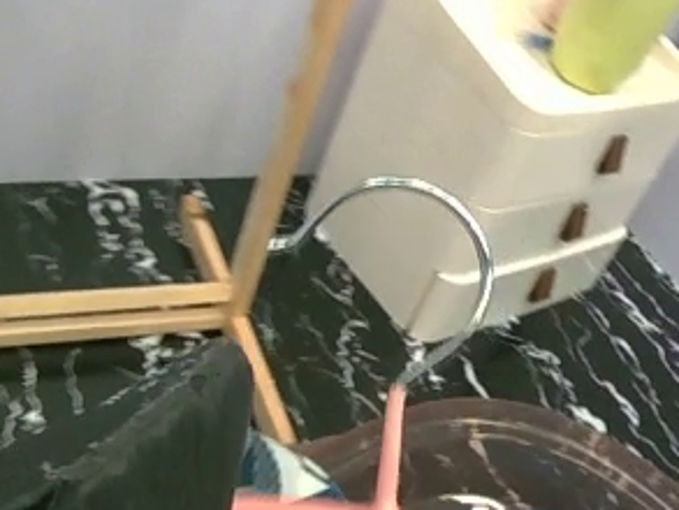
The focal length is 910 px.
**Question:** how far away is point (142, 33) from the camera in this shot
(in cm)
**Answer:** 75.1 centimetres.

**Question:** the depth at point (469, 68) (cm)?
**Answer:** 69.2 centimetres.

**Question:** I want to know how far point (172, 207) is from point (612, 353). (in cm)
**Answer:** 44.7 centimetres.

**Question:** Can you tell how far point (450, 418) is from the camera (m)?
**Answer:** 0.601 metres.

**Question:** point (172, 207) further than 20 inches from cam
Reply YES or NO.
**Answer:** YES.

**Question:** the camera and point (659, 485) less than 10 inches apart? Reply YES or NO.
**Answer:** NO.

